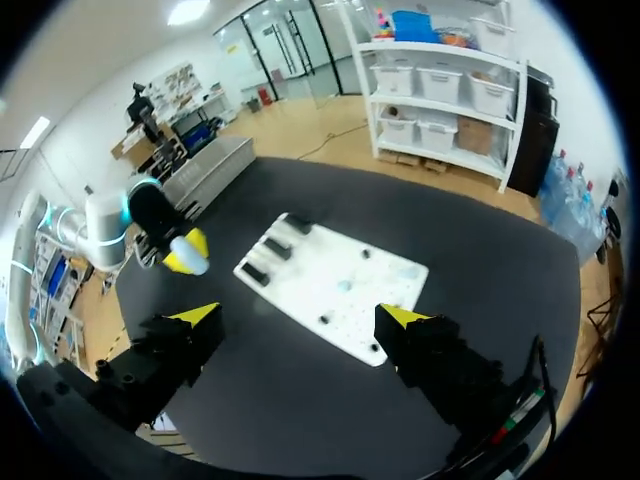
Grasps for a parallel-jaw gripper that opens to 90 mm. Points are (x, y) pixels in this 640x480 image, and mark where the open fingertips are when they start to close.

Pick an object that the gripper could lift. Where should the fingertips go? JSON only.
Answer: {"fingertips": [[250, 285], [265, 267]]}

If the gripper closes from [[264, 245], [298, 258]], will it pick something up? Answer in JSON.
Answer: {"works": true}

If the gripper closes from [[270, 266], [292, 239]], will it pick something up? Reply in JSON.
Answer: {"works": true}

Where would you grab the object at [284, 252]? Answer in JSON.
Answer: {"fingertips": [[273, 260], [287, 243]]}

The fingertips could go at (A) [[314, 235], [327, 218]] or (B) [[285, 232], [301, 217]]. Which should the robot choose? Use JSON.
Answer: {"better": "B", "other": "slips"}

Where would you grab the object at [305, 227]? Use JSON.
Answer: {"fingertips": [[282, 223], [320, 233]]}

